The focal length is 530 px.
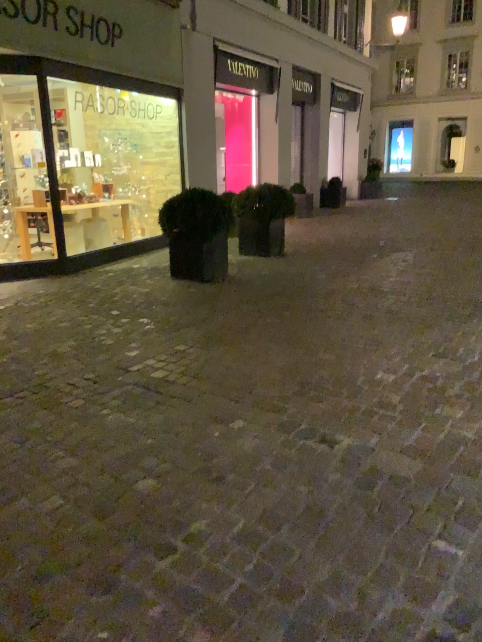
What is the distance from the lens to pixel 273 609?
1.65 metres

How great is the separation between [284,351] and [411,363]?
2.90 feet

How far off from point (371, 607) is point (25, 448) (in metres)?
1.79

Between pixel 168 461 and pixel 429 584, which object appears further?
pixel 168 461

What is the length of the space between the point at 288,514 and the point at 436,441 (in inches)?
37.0

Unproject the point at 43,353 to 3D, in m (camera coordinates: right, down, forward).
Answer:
(-1.46, 0.29, 3.95)

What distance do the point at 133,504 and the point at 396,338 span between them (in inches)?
100

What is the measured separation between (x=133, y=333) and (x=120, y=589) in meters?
2.76

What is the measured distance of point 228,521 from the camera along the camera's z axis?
206cm

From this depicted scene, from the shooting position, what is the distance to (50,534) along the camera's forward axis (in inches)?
79.1

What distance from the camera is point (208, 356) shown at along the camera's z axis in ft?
12.5

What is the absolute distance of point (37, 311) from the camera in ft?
16.4

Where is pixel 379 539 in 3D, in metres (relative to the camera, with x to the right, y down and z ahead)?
(0.51, 0.83, 1.96)

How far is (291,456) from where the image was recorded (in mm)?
2500

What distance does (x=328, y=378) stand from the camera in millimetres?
3357

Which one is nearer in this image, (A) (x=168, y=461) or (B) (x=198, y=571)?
(B) (x=198, y=571)

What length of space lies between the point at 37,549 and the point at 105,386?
58.4 inches

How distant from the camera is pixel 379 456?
8.18 ft

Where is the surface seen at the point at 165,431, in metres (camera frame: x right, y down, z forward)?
(-0.39, 0.61, 2.77)

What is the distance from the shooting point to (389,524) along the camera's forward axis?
2.04 metres
